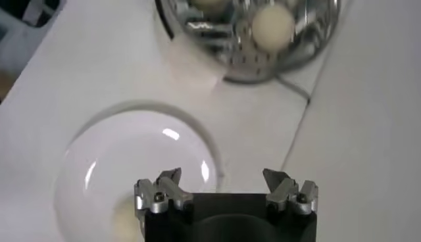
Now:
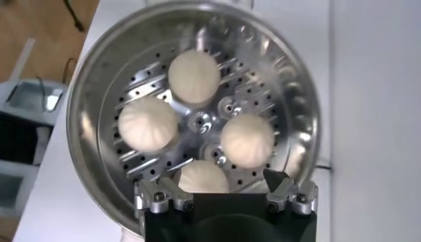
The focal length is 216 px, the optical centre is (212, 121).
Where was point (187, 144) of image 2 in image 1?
[227, 13]
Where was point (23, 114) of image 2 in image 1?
out of view
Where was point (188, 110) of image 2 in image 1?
out of view
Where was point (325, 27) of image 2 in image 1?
out of view
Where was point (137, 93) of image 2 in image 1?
out of view
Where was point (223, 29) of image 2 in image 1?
out of view
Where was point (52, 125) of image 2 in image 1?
out of view
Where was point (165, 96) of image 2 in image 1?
out of view
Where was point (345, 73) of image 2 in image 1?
[349, 31]
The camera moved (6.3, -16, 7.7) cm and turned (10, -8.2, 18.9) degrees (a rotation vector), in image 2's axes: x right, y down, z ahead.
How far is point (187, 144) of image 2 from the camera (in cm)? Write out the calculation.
Same point in image 1: (227, 13)
Lens distortion: small
With the camera's turn undone = (227, 13) rotated by (-10, 8.2, -18.9) degrees = (228, 52)
Parallax in y = 52 - 144 = -92 px
Pixels from centre = 52 - 121 = -69 px
Depth = (focal length · move down - pixels from centre · move ahead) / parallax = (216 · (-16) - (-69) · 7.7) / (-92) = (-3456 - (-531.3)) / (-92) = -2924.7 / (-92) = 31.8 cm
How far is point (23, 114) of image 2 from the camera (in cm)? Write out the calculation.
Same point in image 1: out of view, so can't triangulate
Depth ≈ 89.9 cm
